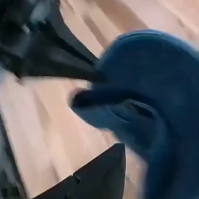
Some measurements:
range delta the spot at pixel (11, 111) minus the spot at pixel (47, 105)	93 mm
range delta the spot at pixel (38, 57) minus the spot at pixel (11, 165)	-354 mm
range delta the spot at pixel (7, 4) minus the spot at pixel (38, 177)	-297 mm
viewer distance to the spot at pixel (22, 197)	515 mm
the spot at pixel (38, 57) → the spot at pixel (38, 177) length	348 mm
